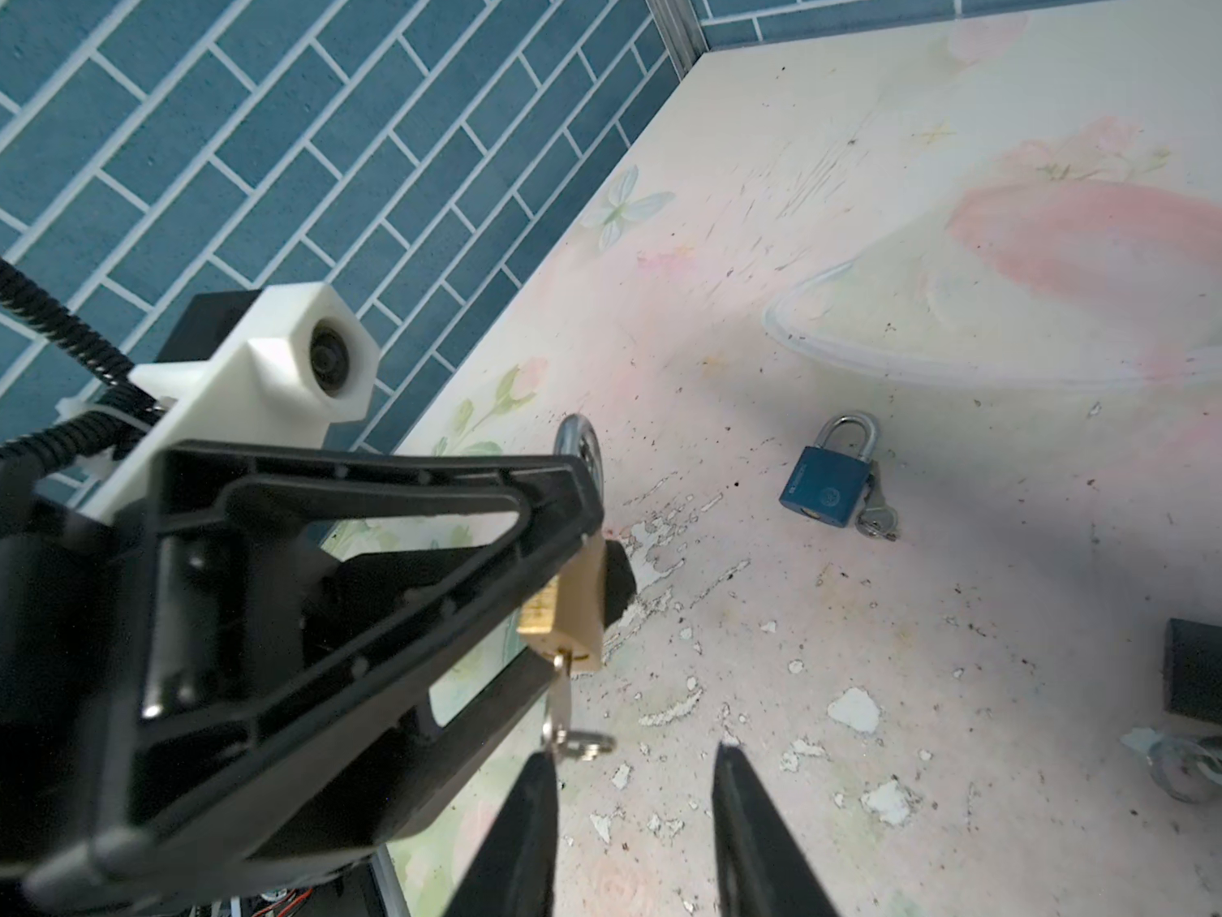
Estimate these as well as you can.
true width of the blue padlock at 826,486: 37mm.
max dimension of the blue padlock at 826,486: 67mm.
